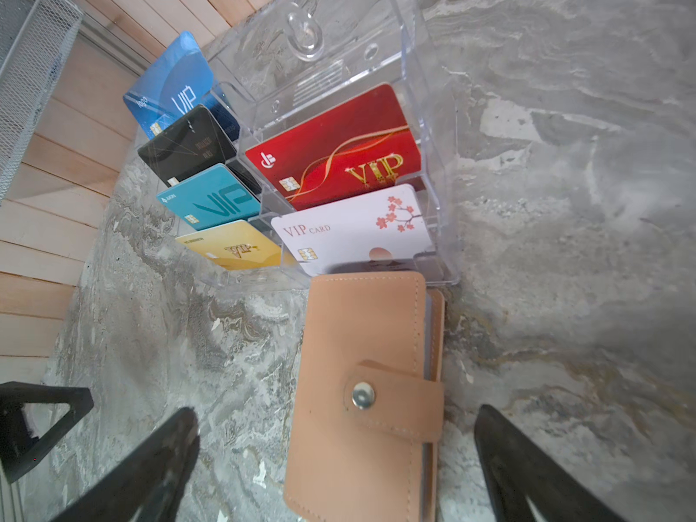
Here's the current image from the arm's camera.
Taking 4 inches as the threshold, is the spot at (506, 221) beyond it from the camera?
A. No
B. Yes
B.

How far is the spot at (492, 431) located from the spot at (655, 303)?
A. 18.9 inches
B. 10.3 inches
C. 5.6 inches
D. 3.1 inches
D.

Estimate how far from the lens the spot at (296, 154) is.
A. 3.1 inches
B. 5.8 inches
B.

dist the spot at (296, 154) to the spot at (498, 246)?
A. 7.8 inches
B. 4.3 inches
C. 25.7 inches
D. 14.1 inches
B.

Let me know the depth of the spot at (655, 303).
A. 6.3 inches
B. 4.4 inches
B.

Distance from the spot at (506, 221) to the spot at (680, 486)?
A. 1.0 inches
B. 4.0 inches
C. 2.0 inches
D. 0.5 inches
B.

